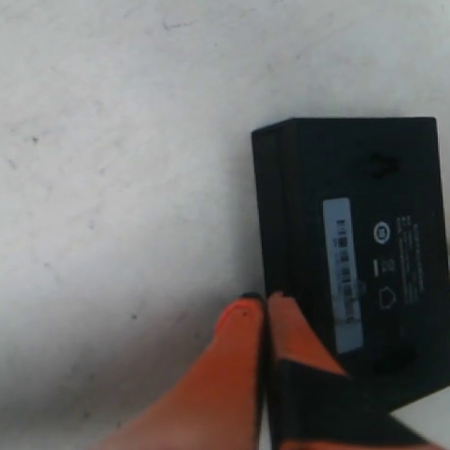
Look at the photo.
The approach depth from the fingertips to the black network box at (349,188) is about 1.7 cm.
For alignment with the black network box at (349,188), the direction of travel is right.
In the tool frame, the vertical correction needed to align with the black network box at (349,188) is 3.2 cm up.
